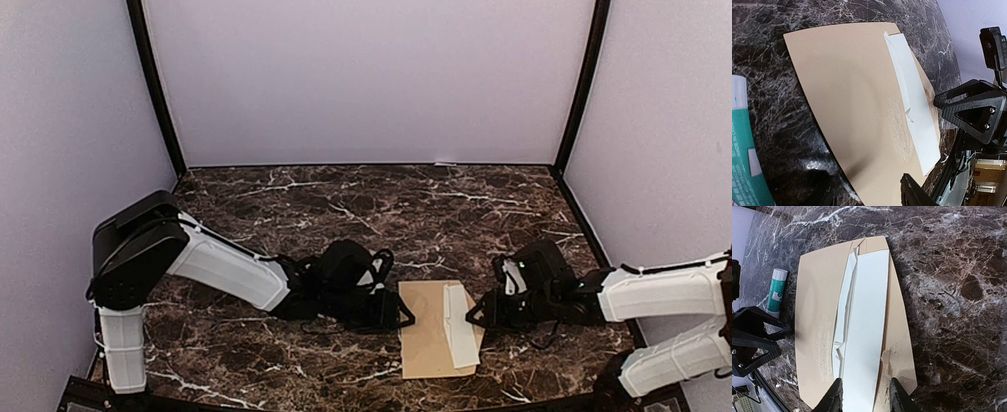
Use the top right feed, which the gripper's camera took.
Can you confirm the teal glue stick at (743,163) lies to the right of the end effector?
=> No.
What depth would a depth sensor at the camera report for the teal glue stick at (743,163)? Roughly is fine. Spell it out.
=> Four centimetres.
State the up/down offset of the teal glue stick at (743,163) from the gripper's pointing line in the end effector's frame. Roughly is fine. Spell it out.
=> Up five centimetres.
